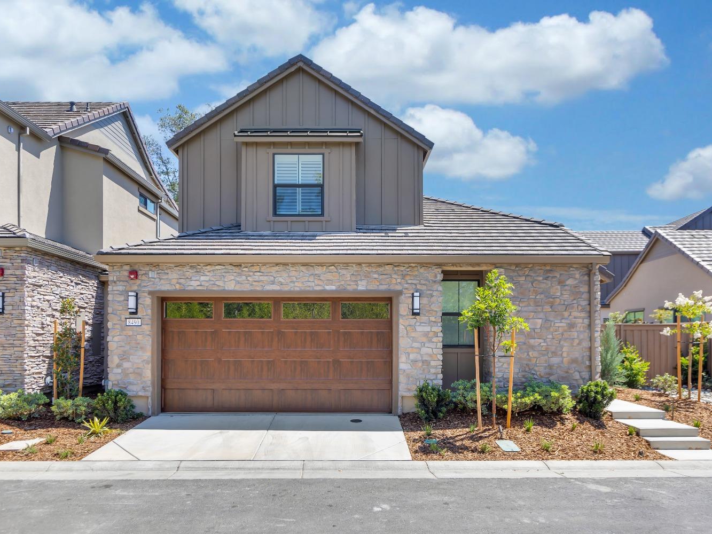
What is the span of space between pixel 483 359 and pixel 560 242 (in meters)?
2.89

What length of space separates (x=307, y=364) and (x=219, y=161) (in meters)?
5.37

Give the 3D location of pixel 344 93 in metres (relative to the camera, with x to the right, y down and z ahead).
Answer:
(-0.26, -4.10, 11.88)

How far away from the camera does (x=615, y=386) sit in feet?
39.7

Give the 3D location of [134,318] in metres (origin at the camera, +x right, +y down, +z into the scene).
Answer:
(-4.29, 1.00, 9.79)

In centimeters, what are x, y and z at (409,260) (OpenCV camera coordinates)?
(104, -12, 977)

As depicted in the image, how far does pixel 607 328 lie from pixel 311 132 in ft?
28.2

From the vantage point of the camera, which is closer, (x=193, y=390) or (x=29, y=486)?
(x=29, y=486)

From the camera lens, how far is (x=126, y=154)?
16646 mm

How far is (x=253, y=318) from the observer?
33.2 ft

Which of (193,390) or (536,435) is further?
(193,390)

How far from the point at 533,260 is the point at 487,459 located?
13.3 feet

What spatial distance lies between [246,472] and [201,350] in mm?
3596

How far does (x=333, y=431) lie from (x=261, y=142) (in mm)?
6420

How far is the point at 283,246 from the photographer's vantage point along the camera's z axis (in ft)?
33.2

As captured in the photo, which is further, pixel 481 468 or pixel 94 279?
pixel 94 279

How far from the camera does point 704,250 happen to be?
16.4 meters

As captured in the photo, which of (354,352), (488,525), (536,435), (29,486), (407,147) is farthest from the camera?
(407,147)

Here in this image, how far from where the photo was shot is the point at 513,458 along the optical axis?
7.58 m

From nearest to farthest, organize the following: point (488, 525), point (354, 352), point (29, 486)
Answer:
1. point (488, 525)
2. point (29, 486)
3. point (354, 352)

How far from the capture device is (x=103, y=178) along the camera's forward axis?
13509 millimetres

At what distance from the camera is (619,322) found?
17.6 meters

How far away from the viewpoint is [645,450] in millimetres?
7935
